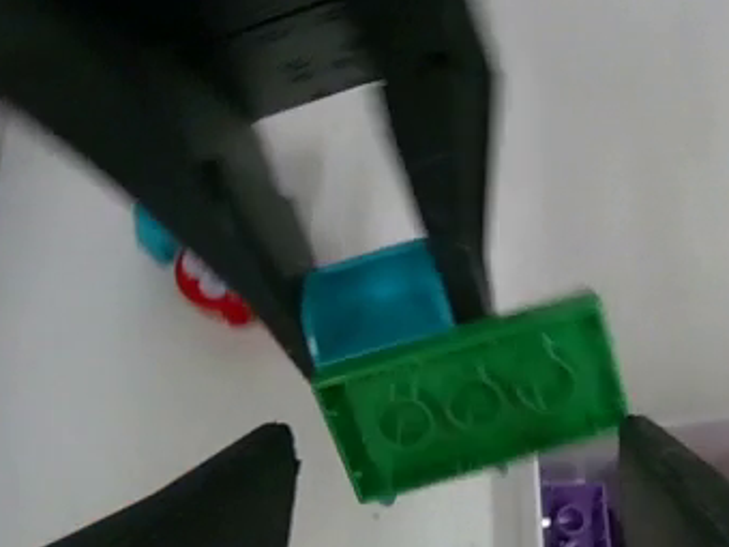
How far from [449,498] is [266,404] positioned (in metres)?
0.103

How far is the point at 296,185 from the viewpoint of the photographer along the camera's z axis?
0.488 meters

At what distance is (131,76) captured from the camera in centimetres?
15.7

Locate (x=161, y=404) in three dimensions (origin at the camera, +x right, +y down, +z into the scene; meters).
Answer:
(-0.100, 0.066, 0.437)

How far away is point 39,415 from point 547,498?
0.830ft

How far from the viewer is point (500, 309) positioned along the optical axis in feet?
1.464

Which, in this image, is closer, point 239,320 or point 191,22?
point 191,22

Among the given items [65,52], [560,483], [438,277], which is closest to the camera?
[65,52]

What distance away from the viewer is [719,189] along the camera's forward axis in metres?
0.470

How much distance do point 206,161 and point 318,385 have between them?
0.051 meters

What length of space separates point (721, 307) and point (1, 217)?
1.290ft

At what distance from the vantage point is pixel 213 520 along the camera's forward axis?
0.347ft

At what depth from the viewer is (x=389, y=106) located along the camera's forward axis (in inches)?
6.48

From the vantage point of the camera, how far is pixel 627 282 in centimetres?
44.8

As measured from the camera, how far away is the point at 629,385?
423 millimetres

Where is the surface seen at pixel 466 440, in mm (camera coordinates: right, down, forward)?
(22, 37, 184)

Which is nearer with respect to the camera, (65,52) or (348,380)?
(65,52)

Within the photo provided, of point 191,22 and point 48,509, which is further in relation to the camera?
point 48,509

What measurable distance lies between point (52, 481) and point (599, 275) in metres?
0.294

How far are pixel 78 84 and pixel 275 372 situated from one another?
0.300m

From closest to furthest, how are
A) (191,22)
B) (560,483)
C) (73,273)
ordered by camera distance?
(191,22) → (560,483) → (73,273)

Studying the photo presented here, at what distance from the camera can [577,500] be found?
1.181ft

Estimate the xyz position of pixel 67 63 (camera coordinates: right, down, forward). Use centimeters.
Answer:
(-4.7, -3.4, 14.6)
